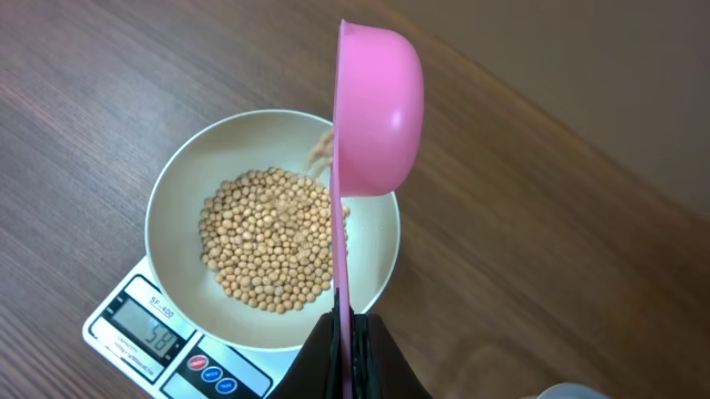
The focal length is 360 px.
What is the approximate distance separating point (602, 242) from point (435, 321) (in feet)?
0.735

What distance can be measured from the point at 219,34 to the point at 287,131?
0.203 m

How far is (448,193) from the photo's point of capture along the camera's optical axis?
387mm

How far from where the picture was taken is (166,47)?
0.386 m

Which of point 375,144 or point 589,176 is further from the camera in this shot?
point 589,176

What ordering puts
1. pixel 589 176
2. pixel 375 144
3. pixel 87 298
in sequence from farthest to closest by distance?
1. pixel 589 176
2. pixel 87 298
3. pixel 375 144

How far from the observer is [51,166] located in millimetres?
323

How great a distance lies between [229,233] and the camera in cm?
28.4

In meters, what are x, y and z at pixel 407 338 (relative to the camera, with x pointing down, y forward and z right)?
(0.128, 0.328, 0.052)

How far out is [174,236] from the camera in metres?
0.253

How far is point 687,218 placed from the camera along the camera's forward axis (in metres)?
0.433

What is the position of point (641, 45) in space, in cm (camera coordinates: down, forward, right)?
(-14.6, 33.8, 27.6)

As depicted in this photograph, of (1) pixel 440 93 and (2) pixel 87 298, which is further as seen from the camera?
(1) pixel 440 93

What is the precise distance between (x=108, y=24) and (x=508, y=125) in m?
0.464

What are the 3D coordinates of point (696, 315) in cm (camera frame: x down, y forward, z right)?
(12.7, 39.1, 37.7)

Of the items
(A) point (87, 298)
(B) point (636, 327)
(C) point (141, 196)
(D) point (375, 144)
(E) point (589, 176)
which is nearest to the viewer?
(D) point (375, 144)

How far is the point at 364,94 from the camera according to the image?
10.6cm

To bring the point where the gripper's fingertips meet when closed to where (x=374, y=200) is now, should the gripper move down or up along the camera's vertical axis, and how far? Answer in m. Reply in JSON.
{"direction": "up", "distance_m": 0.034}

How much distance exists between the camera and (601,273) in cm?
38.7

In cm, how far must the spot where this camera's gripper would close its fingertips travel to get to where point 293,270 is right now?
19.7

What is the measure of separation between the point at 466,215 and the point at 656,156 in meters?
0.241

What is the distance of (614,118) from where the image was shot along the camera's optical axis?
1.334ft

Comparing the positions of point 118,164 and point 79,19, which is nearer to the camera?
point 118,164

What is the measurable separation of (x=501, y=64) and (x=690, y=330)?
1.180ft

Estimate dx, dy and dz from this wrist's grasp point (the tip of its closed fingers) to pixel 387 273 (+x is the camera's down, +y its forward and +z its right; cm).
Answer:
(1.5, 14.7, 2.5)

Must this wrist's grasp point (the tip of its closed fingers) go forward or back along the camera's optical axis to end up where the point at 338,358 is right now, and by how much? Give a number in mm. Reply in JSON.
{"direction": "back", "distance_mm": 19}

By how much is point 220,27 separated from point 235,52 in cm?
3.9
